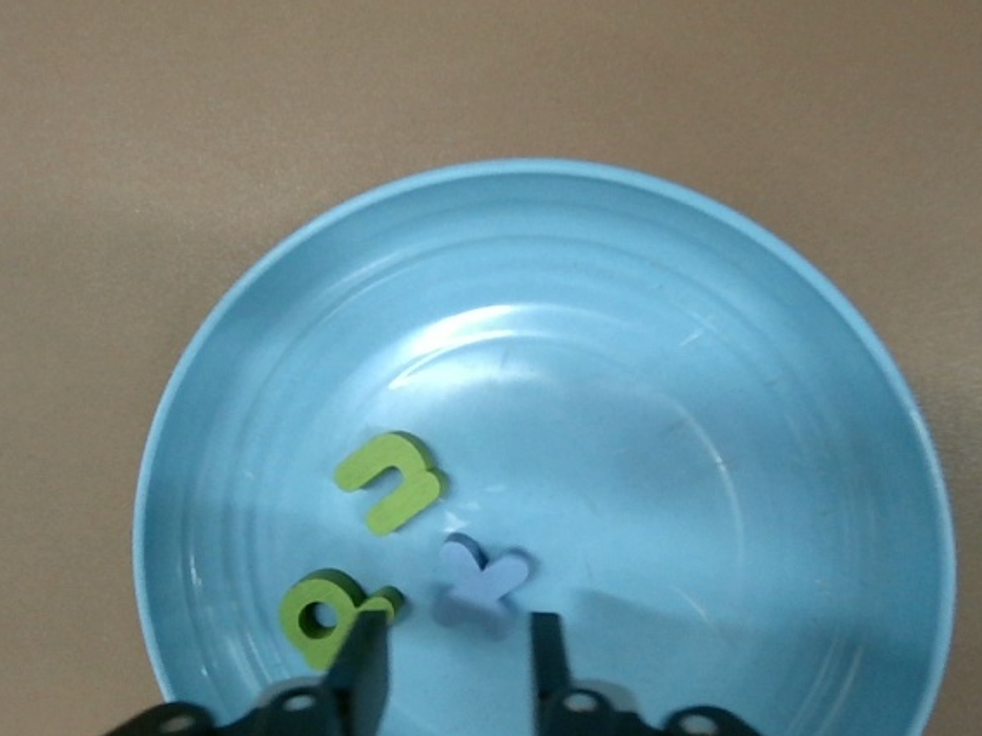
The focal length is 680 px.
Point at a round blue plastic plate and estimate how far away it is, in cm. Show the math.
Pixel: (653, 405)
Endpoints: (136, 513), (940, 471)
Size in pixels = √((940 - 136)² + (513 - 471)²) = 805 px
True size ≈ 19.2 cm
Depth = focal length × true size / size in pixels = 680 × 19.2 / 805 = 16.2 cm
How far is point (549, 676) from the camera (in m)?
0.13
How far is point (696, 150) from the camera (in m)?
0.17
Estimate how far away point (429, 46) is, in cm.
17.7
